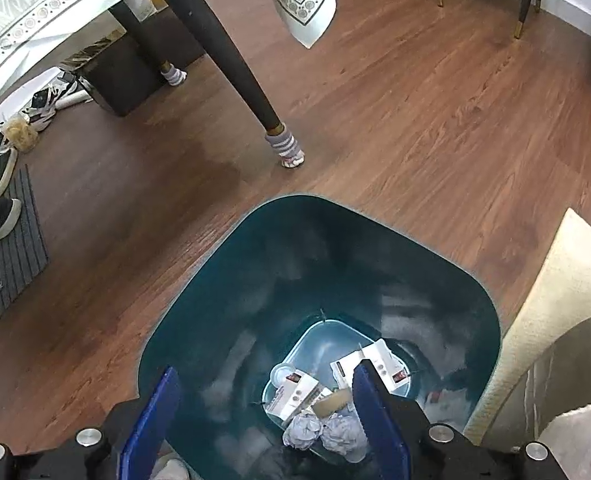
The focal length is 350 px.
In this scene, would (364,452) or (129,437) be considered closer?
(129,437)

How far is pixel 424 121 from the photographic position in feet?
2.230

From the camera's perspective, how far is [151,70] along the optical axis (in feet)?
2.832

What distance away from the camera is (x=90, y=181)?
797mm

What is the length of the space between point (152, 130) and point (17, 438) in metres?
0.839

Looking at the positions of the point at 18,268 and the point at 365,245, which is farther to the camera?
the point at 18,268

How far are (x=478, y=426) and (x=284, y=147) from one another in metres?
0.567

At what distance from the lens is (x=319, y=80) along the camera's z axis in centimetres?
80.3

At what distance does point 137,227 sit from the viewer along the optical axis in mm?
680

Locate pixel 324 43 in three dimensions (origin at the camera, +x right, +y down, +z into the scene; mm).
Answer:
(94, -574, 895)

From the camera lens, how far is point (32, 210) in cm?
81.2

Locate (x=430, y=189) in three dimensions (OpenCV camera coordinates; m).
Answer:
(0.245, -0.096, 0.597)

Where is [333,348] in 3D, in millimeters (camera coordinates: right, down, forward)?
(58, 158, 490)

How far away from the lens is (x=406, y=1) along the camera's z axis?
0.993 metres

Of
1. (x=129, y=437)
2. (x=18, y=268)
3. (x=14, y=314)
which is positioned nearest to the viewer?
(x=129, y=437)

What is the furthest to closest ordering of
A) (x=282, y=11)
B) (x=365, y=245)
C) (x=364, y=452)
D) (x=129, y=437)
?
(x=364, y=452)
(x=282, y=11)
(x=365, y=245)
(x=129, y=437)

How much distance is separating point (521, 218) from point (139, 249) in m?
0.736

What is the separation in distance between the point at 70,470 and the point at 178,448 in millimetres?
182

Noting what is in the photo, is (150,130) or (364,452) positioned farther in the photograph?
(150,130)

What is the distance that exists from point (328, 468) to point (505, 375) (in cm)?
29.2

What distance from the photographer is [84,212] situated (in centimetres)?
74.4

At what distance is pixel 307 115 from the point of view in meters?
0.744

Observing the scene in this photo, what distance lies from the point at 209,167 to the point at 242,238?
0.482 metres
